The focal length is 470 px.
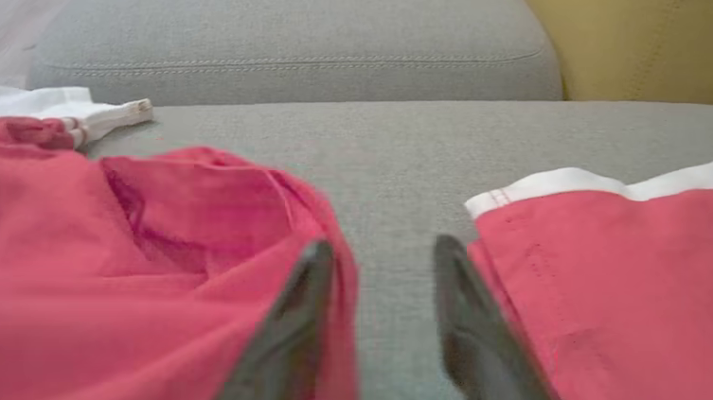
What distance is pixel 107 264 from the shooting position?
0.575 feet

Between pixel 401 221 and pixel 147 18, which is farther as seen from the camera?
pixel 147 18

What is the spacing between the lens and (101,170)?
0.674 feet

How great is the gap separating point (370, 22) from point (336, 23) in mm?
34

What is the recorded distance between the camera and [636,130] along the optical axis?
30.8 cm

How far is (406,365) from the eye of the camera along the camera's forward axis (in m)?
0.17

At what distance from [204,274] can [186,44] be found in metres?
0.33

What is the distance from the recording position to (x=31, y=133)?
239mm

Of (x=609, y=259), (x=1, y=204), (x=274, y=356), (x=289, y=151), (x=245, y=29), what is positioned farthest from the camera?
(x=245, y=29)

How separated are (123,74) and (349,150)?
0.928 ft

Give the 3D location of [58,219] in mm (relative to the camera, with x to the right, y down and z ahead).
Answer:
(-116, 8, 185)

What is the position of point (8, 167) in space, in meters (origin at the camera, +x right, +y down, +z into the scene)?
(-0.150, -0.014, 0.206)

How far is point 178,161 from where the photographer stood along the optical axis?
192mm

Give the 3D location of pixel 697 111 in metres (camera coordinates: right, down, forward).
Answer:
(0.265, -0.069, 0.349)

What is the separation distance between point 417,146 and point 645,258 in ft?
0.48

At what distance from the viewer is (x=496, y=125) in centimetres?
30.6

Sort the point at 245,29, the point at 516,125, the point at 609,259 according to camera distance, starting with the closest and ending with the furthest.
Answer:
the point at 609,259 < the point at 516,125 < the point at 245,29

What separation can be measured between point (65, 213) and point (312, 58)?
305 mm

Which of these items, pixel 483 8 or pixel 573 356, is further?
pixel 483 8

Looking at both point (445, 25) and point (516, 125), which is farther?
point (445, 25)

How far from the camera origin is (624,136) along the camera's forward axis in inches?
11.76

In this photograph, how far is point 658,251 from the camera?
0.535 feet

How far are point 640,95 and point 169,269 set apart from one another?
0.46 meters
